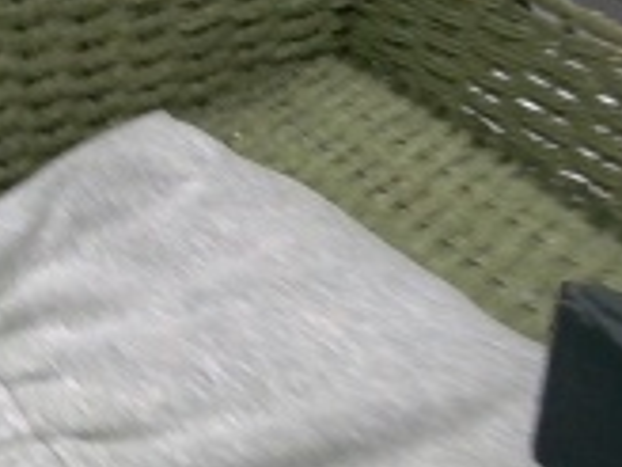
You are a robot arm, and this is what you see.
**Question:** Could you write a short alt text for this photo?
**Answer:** A blurry close-up of pale grey fabric lying in a green woven container.

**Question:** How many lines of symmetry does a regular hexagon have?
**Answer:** A regular hexagon has six lines of symmetry.

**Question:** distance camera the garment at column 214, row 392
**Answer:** roughly 234mm

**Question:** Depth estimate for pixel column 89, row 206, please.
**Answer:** roughly 296mm

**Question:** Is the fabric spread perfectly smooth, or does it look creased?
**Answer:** Slightly creased

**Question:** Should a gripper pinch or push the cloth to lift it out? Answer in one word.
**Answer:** Pinch

